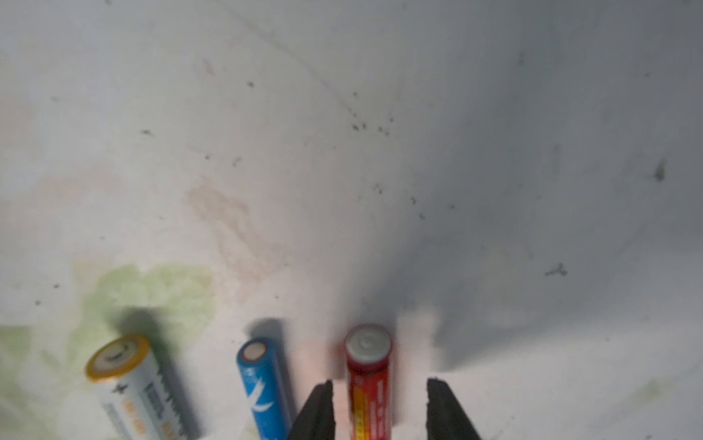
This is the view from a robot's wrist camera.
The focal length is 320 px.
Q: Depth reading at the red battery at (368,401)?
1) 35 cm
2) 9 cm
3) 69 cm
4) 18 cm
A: 2)
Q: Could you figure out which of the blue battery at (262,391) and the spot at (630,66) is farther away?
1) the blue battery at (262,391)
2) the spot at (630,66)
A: 1)
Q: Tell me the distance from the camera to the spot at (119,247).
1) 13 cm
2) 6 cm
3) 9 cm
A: 3)
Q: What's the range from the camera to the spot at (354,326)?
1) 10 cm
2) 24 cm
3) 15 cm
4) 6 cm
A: 1)
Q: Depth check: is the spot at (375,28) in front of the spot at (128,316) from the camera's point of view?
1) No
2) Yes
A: 2)
